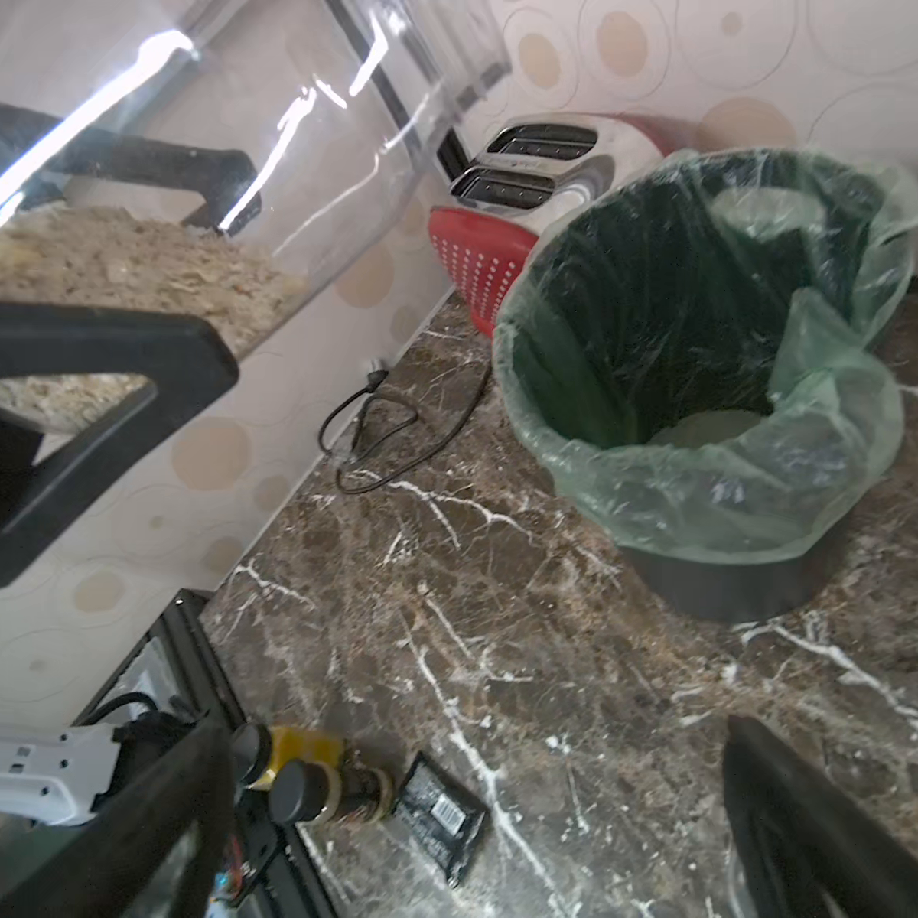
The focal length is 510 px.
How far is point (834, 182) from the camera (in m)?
0.253
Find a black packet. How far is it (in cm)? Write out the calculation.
Location: (445, 817)
Endpoints: (414, 837), (472, 793)
Span in pixels = sqrt((472 - 414)^2 + (837 - 793)^2) = 73 px
Real span: about 5.7 cm
Distance from the camera = focal length * real span / span in pixels = 510 * 5.7 / 73 = 39.8 cm
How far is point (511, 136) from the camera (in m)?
0.557
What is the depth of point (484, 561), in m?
0.538
